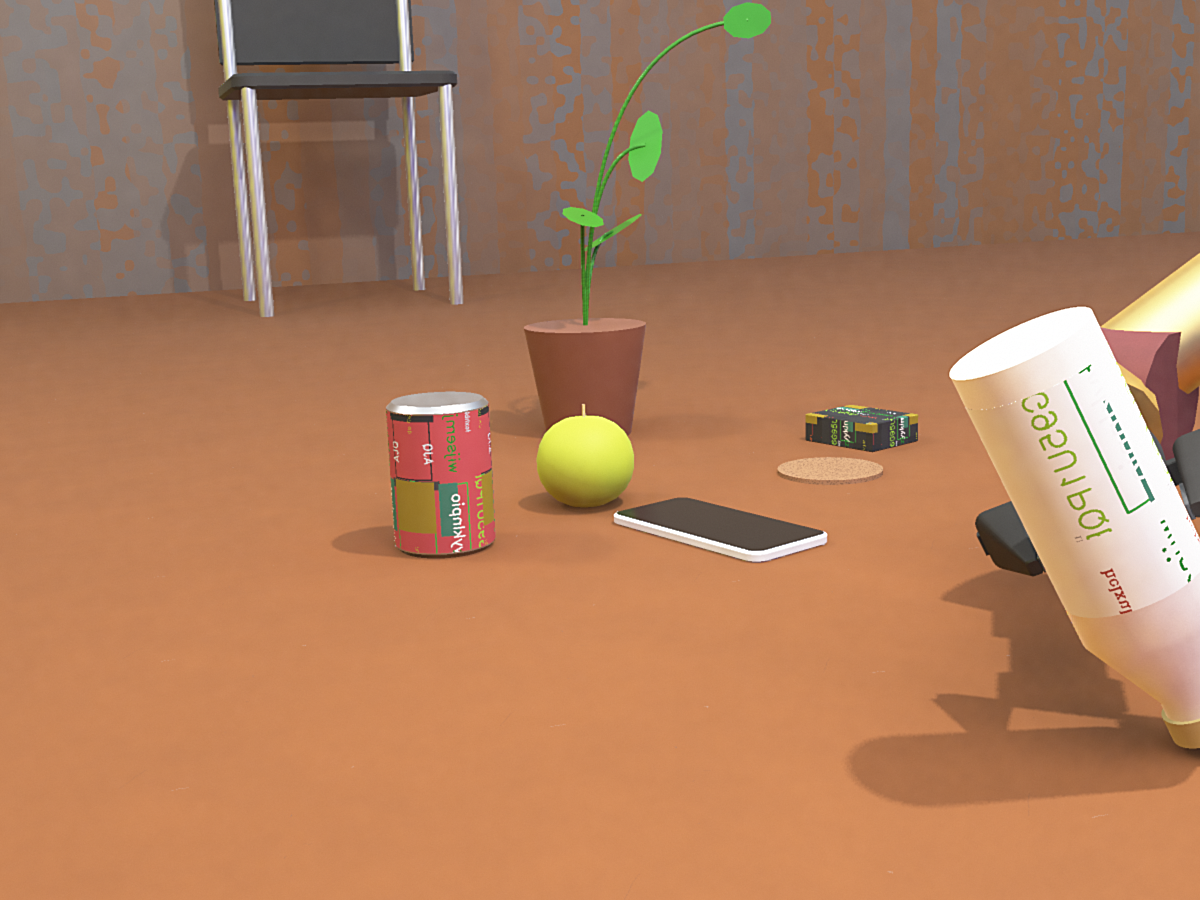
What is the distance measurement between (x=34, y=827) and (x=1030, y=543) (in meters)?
0.464

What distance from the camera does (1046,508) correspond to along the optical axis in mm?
590

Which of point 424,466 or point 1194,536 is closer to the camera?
point 1194,536

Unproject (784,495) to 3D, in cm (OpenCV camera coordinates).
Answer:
(15.2, 3.7, 113.5)

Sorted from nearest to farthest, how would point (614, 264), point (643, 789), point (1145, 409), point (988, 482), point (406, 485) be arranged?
point (643, 789) → point (1145, 409) → point (406, 485) → point (988, 482) → point (614, 264)

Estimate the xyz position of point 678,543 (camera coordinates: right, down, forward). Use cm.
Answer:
(5.7, 6.8, 100.4)

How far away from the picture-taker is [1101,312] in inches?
90.37

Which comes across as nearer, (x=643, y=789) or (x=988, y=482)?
(x=643, y=789)

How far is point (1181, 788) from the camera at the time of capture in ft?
1.958

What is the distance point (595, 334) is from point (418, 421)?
407mm

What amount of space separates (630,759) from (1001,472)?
0.215m

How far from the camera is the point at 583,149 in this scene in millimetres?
3574

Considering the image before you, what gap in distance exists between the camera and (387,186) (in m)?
3.429

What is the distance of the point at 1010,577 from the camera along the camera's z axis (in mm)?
898

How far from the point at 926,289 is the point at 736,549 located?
1942 mm

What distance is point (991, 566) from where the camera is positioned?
923 mm

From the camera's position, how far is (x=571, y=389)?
136.2 centimetres
